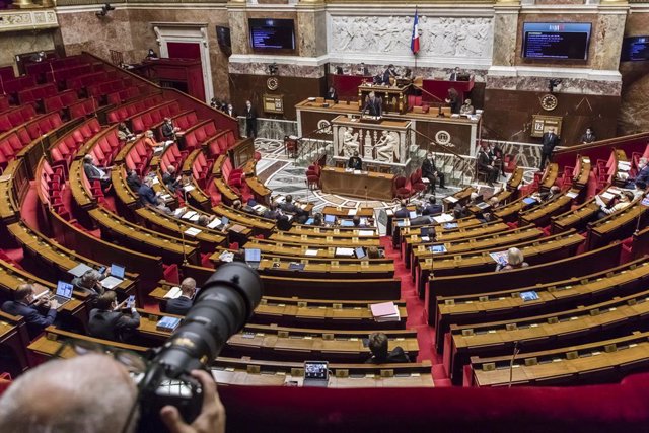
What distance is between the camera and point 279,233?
790 centimetres

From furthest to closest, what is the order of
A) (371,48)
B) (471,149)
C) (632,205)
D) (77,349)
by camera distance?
(371,48), (471,149), (632,205), (77,349)

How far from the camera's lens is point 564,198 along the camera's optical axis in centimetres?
867

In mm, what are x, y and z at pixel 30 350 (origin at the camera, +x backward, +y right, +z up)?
(-4348, -2391, -1090)

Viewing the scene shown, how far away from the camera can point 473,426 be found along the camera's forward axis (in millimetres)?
1306

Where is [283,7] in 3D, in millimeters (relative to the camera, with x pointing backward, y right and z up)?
(-15094, -1161, 5907)

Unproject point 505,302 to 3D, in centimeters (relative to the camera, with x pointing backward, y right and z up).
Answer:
(-516, 175, -83)

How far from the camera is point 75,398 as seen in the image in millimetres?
889

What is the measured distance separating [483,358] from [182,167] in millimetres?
8474

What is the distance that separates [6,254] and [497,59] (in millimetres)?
11482

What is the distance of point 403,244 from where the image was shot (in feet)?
25.7

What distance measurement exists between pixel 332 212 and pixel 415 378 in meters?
5.74

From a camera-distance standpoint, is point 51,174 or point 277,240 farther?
point 51,174

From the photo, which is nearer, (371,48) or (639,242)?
(639,242)

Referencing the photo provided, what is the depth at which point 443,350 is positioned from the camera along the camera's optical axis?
16.7 feet

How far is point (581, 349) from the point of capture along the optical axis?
420 cm

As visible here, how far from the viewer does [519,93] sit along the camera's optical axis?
43.4ft

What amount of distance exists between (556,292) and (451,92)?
30.0ft

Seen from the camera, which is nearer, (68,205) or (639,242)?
(639,242)

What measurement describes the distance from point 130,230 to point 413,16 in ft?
34.7

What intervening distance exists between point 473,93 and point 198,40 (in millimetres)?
8917

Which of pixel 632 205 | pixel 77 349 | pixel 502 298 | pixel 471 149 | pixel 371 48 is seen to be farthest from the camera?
pixel 371 48

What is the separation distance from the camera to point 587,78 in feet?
40.9
